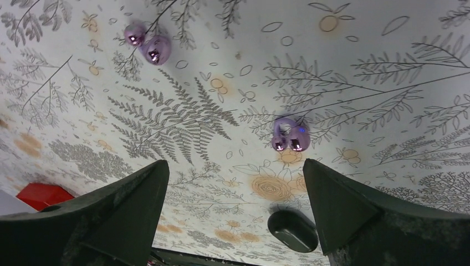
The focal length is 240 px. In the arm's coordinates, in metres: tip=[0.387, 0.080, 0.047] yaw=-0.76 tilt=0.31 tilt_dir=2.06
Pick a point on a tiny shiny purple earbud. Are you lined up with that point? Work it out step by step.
Tiny shiny purple earbud: pixel (297, 139)
Going straight down, the gripper lands at: (253, 119)
Offset right in the image: about 0.035 m
Offset up in the image: about -0.002 m
Image right, in the arm's axes = (cos(yaw), sin(yaw)) = (cos(-0.76), sin(-0.76)) = (0.725, -0.689)
Image up, in the arm's axes = (-sin(yaw), cos(yaw)) = (0.689, 0.725)
Move = offset right * image right + offset up * image up = 0.035 * (0.725, -0.689) + (-0.002) * (0.689, 0.725) = (0.024, -0.026) m
Target = tip + move = (0.387, 0.080) + (0.024, -0.026) = (0.411, 0.054) m
Distance to move = sqrt(0.024^2 + (-0.026)^2) = 0.035 m
Lined up (within 0.02 m)? 0.035 >= 0.02, so no
